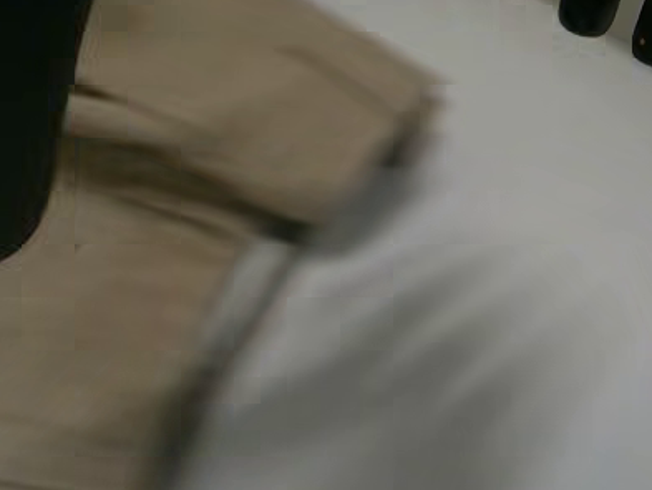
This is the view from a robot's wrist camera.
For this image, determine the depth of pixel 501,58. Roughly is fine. roughly 23 inches
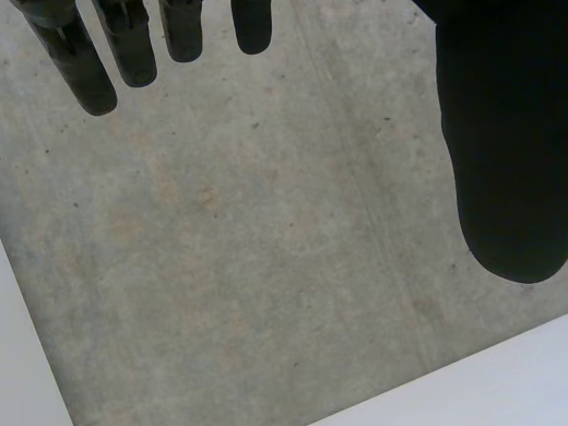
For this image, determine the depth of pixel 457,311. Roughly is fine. roughly 29 inches
